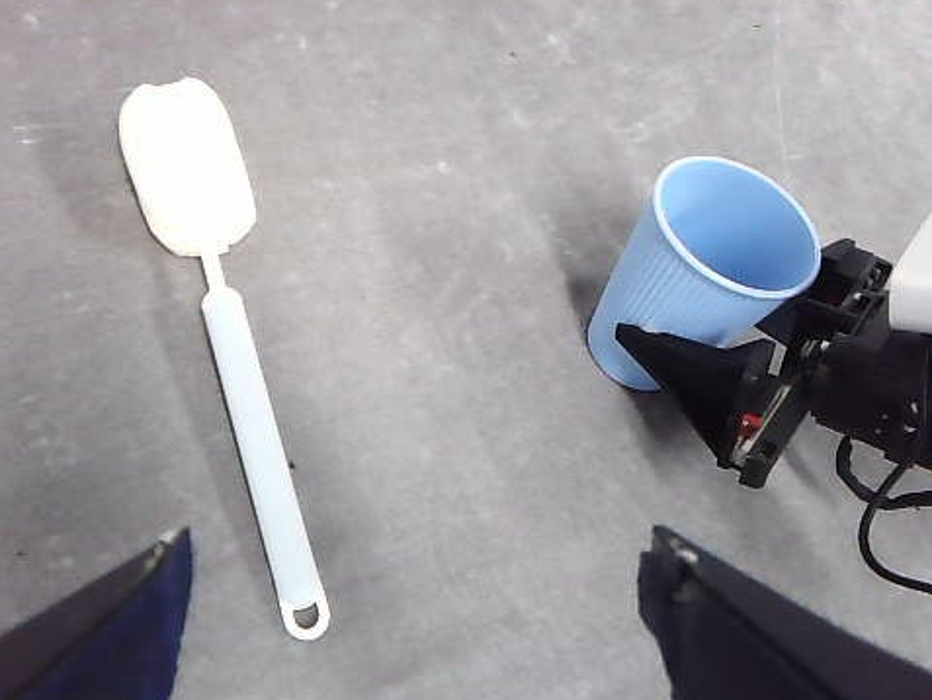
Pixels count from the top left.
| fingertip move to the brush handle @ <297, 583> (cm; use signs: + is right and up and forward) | (-5.1, -13.9, +20.4) |
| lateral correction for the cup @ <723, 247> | right |
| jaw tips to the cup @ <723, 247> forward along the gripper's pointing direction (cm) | 34.5 |
